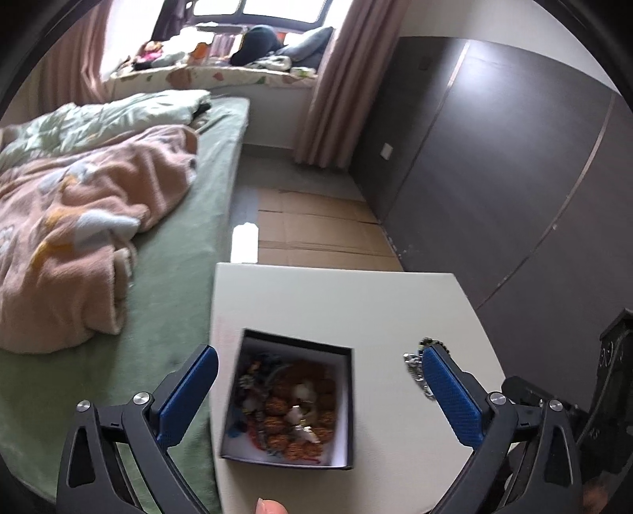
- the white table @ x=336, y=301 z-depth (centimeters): 33
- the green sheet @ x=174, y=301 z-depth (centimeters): 26
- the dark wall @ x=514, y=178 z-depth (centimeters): 55
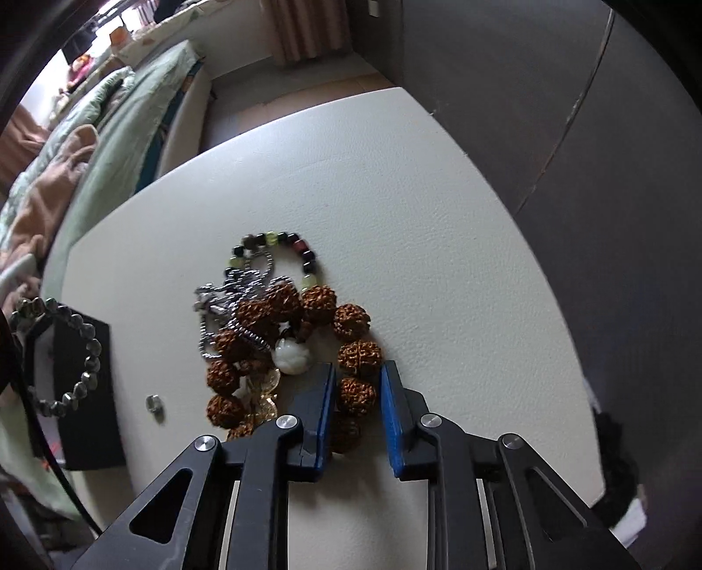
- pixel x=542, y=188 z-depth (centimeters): 43
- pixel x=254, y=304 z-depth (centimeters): 12
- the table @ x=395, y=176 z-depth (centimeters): 16
